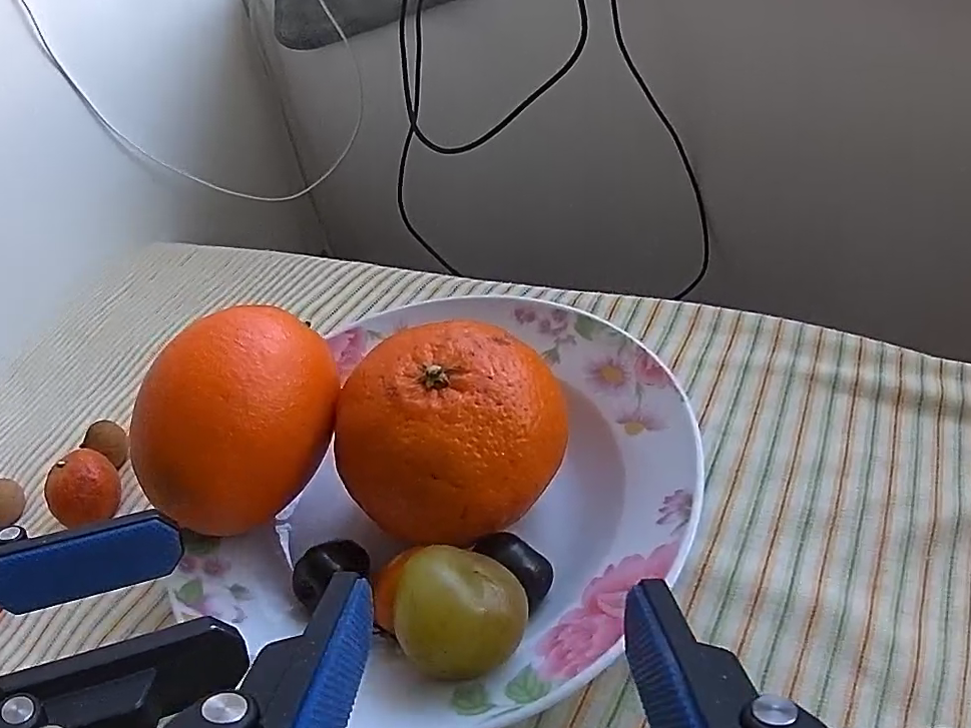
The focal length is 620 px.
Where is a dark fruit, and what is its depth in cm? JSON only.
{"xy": [524, 554], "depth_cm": 16.9}
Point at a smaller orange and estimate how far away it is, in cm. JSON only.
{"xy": [84, 482], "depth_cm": 23.2}
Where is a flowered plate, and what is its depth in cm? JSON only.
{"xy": [618, 513], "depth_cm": 18.1}
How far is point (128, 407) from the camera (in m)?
0.309
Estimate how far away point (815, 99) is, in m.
0.322
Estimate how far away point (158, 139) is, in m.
0.456
